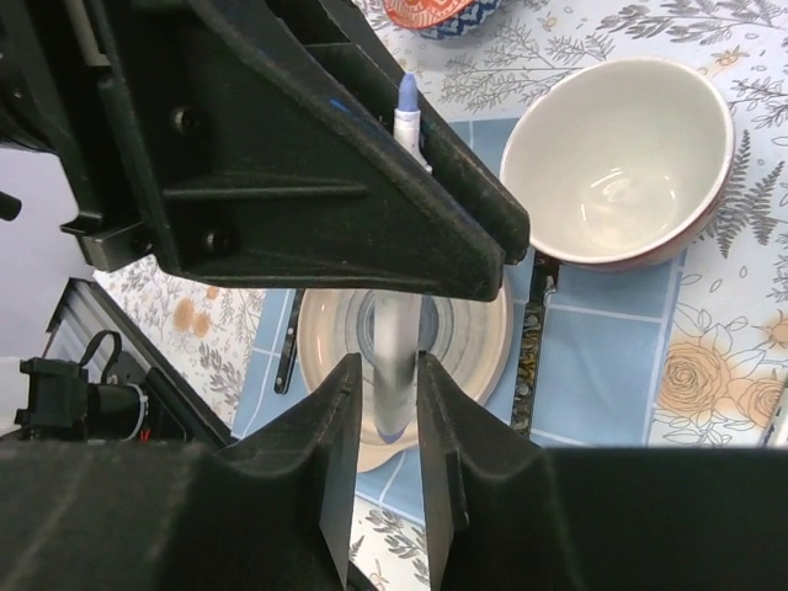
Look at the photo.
Q1. Turning the image 90 degrees counterclockwise, in which half would the cream bowl @ (617, 163) land, bottom or top?
A1. Top

Q2. To slide the cream bowl @ (617, 163) to the horizontal centre of the photo, which way should it move, left or right?
A2. Left

